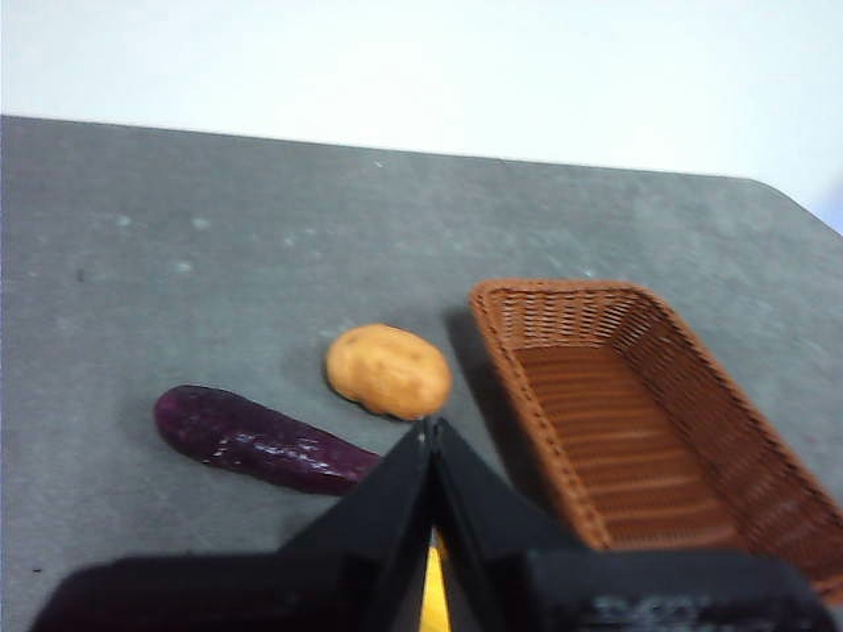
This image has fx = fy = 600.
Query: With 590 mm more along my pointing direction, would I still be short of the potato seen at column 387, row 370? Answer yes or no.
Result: no
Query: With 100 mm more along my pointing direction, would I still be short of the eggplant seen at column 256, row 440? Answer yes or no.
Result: yes
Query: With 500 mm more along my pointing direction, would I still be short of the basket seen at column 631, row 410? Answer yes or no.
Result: no
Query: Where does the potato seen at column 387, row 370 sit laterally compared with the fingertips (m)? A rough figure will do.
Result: 0.03 m left
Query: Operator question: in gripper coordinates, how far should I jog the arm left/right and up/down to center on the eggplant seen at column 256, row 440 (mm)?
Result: 105 mm left, 124 mm down
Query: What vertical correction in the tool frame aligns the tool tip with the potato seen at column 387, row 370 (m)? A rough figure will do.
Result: 0.11 m down
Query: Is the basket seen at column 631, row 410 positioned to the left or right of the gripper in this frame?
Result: right
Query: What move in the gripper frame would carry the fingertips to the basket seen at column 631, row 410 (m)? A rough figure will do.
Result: 0.17 m right, 0.18 m down, 0.33 m forward
